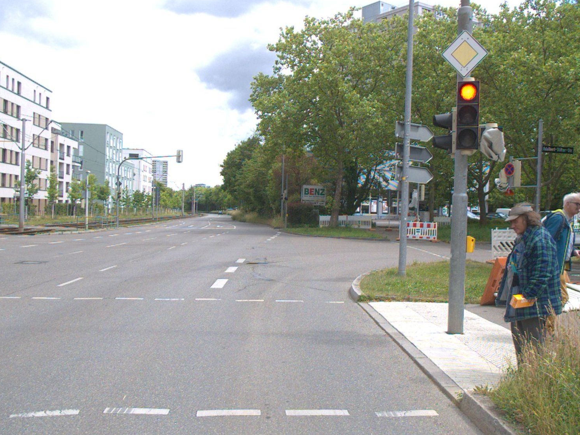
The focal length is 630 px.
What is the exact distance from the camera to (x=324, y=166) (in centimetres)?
4943

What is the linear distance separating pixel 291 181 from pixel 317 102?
41.2ft

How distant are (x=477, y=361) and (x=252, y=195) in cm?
6912

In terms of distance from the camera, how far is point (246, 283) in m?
13.6

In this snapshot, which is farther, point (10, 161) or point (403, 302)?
point (10, 161)

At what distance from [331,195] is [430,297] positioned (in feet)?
139

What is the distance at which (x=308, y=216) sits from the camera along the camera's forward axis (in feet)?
177

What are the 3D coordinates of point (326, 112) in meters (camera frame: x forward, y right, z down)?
(42.06, 2.43, -6.69)

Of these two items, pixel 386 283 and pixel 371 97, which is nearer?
pixel 386 283

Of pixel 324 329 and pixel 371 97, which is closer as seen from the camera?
pixel 324 329

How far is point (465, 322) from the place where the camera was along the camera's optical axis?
350 inches

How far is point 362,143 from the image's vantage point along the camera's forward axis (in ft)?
144

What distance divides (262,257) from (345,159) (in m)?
25.0

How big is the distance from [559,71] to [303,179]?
3121 centimetres

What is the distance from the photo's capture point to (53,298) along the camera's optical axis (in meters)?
10.9

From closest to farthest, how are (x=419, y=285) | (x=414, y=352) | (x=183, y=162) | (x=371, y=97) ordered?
(x=414, y=352), (x=419, y=285), (x=371, y=97), (x=183, y=162)

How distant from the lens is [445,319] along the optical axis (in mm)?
9146

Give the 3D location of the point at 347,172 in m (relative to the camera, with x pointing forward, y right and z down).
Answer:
(53.16, 4.81, -3.56)

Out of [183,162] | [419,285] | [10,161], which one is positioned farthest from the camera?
[10,161]

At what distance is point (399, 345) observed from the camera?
297 inches

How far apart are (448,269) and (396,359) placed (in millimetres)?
9455

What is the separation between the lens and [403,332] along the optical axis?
26.6ft

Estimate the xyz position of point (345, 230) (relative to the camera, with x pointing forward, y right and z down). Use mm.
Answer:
(44226, 3906, 879)
